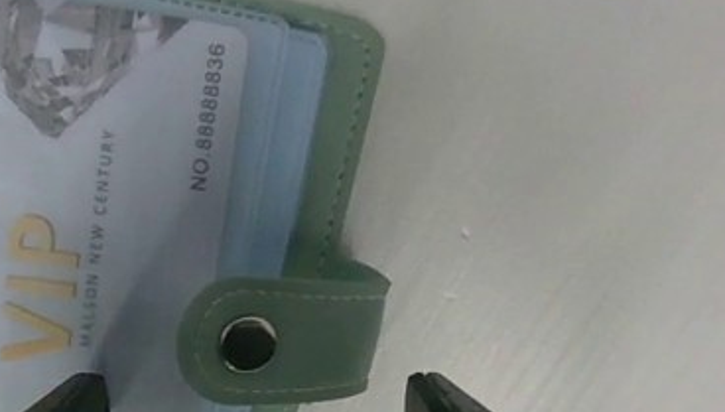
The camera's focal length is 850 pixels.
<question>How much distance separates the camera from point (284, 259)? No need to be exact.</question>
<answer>16 cm</answer>
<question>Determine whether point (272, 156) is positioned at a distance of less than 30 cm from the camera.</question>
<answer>yes</answer>
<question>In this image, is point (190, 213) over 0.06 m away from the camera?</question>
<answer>yes</answer>
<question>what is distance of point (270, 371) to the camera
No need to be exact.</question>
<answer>15 cm</answer>
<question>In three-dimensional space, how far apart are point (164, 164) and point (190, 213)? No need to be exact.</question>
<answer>1 cm</answer>
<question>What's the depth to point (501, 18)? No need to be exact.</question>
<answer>17 cm</answer>
